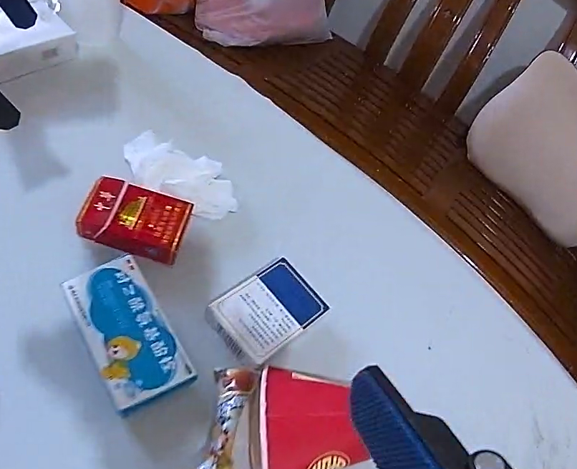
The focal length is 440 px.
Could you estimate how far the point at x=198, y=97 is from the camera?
0.494 m
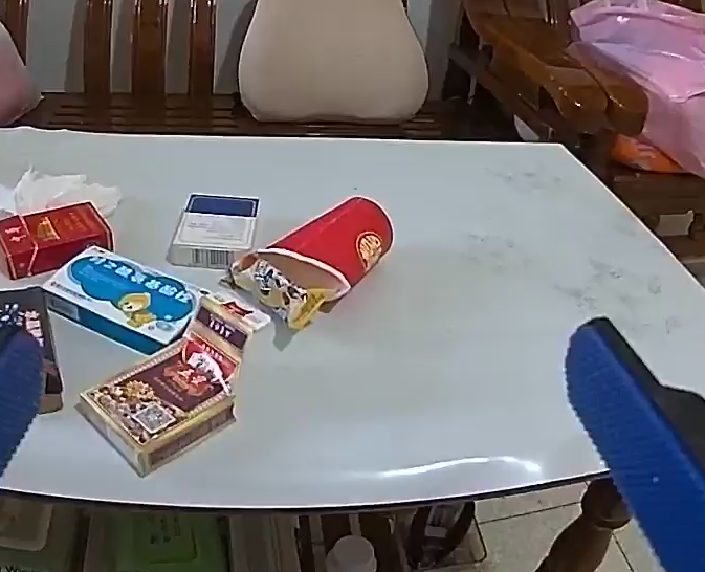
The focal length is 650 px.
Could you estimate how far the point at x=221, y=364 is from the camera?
0.364 m
